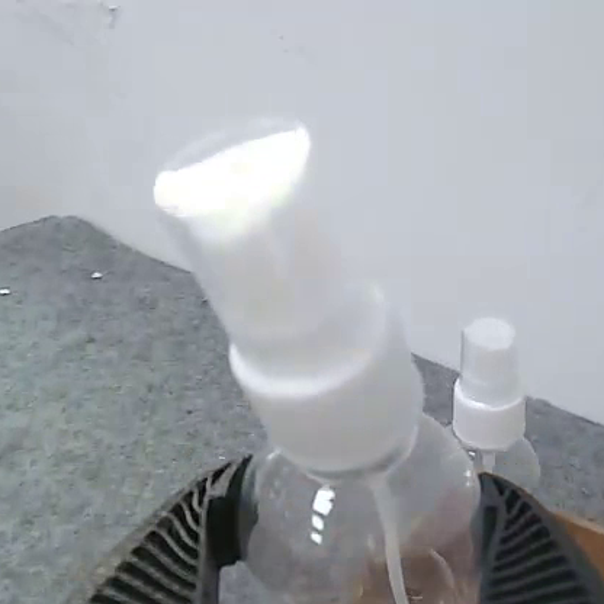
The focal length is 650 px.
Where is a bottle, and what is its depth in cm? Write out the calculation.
Position in the image: (488, 424)
Edge pixels: (453, 414), (524, 400)
Apparent size = √((524 − 453)² + (414 − 400)²) = 72 px
True size ≈ 2.3 cm
Depth = focal length × true size / apparent size = 650 × 2.3 / 72 = 20.8 cm
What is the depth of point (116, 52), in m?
0.476
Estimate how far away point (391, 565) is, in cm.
9.8
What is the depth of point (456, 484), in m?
0.101
